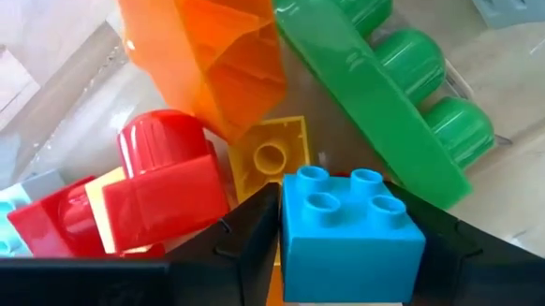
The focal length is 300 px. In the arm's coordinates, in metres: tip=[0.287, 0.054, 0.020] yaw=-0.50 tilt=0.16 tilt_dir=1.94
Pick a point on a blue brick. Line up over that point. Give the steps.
Blue brick: at (346, 234)
Going straight down, the gripper lands at: (330, 193)
Offset right in the picture ≈ 0.005 m
Offset up in the picture ≈ 0.007 m (measured parallel to the ground, though from here the point appears below the landing spot)
Picture right, in the arm's axes = (cos(yaw), sin(yaw)) = (cos(-0.50), sin(-0.50)) = (0.878, -0.479)
Picture up, in the arm's axes = (-sin(yaw), cos(yaw)) = (0.479, 0.878)
Move = offset right * picture right + offset up * picture up = 0.005 * (0.878, -0.479) + 0.007 * (0.479, 0.878) = (0.008, 0.004) m
Goal = tip + move = (0.287, 0.054) + (0.008, 0.004) = (0.295, 0.058) m
Distance to move = sqrt(0.008^2 + 0.004^2) = 0.009 m
Already lined up (within 0.02 m)? 0.009 < 0.02, so yes
